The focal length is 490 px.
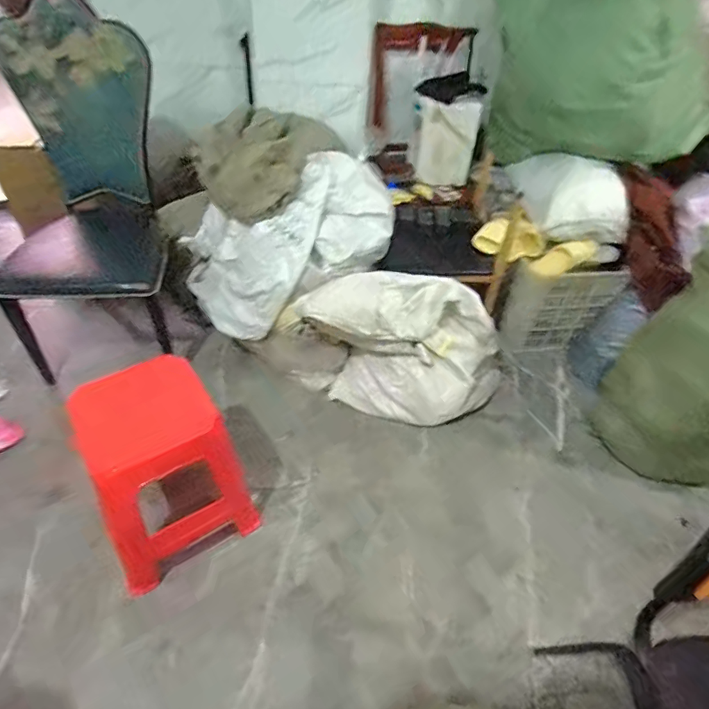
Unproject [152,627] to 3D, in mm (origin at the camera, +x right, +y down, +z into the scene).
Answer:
(-486, 657, 1183)

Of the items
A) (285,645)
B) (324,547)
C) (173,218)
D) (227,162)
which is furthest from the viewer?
(173,218)

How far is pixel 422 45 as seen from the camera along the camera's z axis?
5.925ft

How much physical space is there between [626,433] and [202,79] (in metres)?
1.85

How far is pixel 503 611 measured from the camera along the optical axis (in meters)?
1.25

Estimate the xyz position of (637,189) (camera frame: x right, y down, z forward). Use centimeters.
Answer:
(90.0, -52.5, 156.7)

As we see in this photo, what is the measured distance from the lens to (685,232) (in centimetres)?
154.2

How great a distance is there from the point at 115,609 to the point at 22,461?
21.10 inches

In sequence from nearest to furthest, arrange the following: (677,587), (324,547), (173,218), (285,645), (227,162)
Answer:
1. (677,587)
2. (285,645)
3. (324,547)
4. (227,162)
5. (173,218)

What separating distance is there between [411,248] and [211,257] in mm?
711

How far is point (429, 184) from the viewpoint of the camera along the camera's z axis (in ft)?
6.54

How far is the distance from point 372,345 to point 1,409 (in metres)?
1.13

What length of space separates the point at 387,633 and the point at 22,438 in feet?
3.81

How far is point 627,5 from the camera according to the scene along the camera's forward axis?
4.753 feet

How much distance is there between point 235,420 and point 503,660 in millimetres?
983

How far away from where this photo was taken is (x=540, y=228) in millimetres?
1649

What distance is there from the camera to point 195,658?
1.15 m

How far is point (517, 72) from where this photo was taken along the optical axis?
1659 millimetres

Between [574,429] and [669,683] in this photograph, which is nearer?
[669,683]

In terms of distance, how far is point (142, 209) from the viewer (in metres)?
1.82

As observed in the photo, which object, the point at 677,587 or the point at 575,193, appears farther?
the point at 575,193

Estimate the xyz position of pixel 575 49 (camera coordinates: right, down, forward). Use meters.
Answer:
(0.706, -0.973, 1.569)

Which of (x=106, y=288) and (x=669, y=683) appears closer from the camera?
(x=669, y=683)
